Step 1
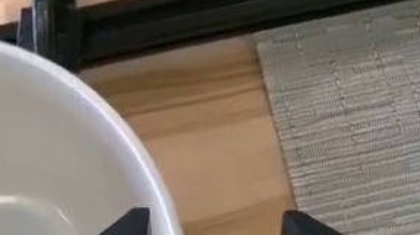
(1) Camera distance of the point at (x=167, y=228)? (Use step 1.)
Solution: 5 inches.
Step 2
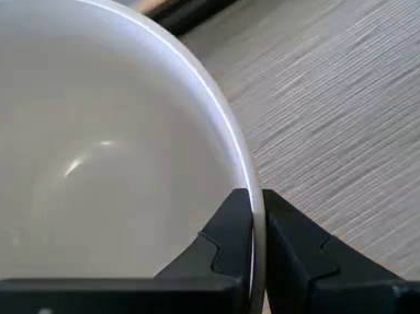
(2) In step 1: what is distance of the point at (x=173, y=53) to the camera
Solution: 9 inches.
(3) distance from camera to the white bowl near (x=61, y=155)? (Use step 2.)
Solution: 6 inches.
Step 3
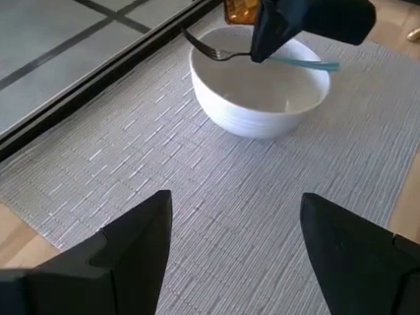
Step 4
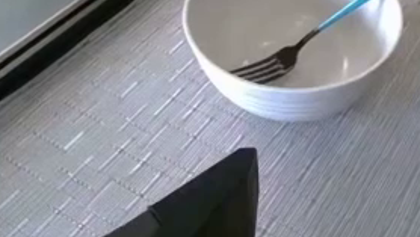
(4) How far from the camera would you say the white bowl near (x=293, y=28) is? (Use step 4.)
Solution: 17 inches.
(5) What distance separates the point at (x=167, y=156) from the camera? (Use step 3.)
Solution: 15 inches.
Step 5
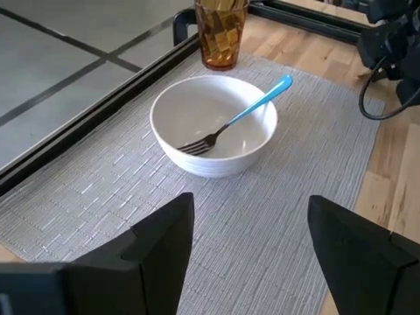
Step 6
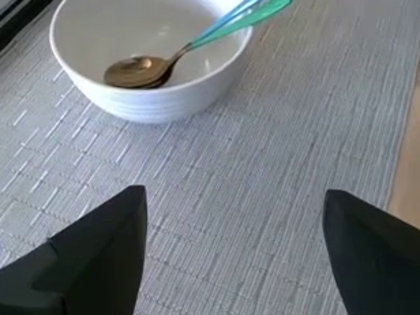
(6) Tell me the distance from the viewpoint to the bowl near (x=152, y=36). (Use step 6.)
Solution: 16 inches.
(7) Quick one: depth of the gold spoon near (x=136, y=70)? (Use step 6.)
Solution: 15 inches.
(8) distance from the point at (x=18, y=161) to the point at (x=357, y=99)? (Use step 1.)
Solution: 6 inches.
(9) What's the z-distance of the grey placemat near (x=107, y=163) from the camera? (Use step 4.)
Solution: 15 inches.
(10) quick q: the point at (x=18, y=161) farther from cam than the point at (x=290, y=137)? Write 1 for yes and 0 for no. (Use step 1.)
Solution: 0
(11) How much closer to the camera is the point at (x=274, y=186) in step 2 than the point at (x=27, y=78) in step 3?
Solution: 71 inches.
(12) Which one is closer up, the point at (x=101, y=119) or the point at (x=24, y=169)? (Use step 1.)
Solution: The point at (x=101, y=119).
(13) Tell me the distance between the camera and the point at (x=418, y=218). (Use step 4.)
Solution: 13 inches.
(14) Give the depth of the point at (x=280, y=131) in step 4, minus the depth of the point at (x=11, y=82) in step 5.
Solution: -75 inches.
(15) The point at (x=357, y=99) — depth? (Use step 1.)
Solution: 9 inches.
